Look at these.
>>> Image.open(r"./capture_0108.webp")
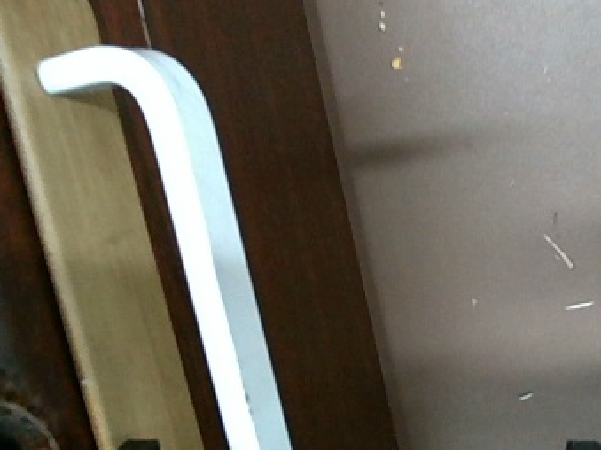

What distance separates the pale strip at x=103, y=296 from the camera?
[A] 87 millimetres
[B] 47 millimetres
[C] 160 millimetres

[C] 160 millimetres

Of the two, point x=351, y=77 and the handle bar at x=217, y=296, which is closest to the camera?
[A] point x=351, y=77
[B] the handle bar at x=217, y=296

[B] the handle bar at x=217, y=296

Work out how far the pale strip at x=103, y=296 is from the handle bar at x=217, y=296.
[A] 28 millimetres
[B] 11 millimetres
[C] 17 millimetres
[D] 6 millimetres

[A] 28 millimetres

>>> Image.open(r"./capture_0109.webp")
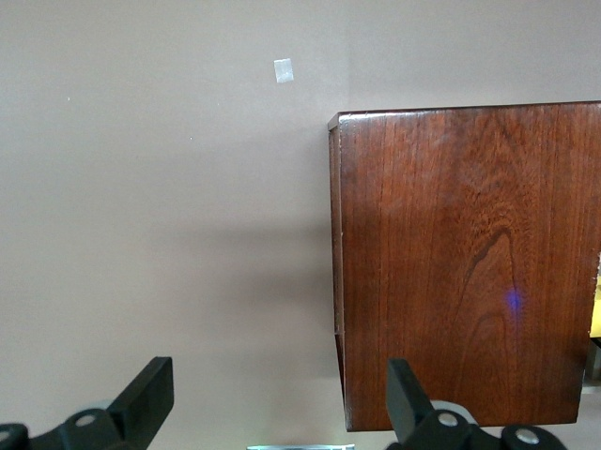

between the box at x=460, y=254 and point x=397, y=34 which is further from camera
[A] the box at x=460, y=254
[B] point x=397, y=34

[B] point x=397, y=34

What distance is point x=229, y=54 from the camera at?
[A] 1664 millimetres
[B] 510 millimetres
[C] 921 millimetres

[B] 510 millimetres

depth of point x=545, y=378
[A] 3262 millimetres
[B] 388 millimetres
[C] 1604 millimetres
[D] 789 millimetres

[B] 388 millimetres

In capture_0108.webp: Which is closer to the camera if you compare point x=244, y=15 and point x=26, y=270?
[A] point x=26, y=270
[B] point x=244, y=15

[A] point x=26, y=270

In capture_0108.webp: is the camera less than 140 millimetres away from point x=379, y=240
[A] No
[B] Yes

[A] No

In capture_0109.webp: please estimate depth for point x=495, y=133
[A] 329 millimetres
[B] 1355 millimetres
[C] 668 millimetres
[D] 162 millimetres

[A] 329 millimetres

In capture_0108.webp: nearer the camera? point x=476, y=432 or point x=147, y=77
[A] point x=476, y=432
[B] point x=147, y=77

[B] point x=147, y=77

